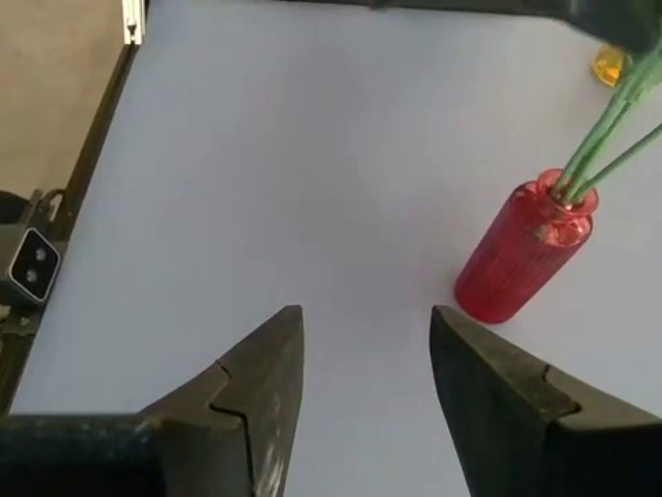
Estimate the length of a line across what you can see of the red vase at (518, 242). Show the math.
Actual size ~ 4.8 cm
Opposite edges: (493, 223), (557, 271)
Apparent size = sqrt((557 - 493)**2 + (271 - 223)**2) = 80 px
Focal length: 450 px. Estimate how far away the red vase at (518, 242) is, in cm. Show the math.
Depth = focal length * actual size / apparent size = 450 * 4.8 / 80 = 27.0 cm
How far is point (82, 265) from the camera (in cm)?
35.5
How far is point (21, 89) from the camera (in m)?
1.686
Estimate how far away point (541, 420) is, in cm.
6.0
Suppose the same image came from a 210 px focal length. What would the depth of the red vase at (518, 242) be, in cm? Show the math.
Depth = focal length * actual size / apparent size = 210 * 4.8 / 80 = 12.6 cm
